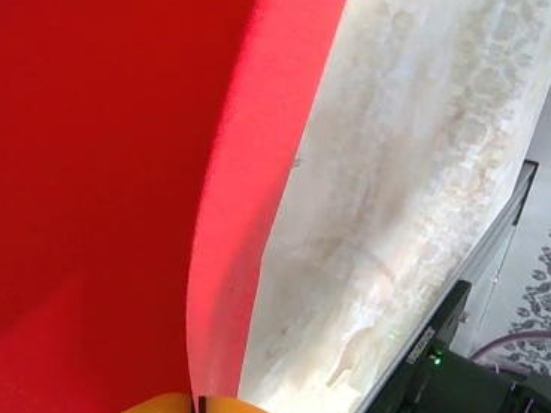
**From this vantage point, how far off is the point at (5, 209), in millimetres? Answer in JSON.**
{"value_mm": 81}

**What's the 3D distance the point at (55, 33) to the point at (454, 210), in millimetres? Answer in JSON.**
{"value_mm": 340}

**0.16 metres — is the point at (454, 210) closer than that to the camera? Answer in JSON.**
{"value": false}

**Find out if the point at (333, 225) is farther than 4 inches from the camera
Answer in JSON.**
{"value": true}

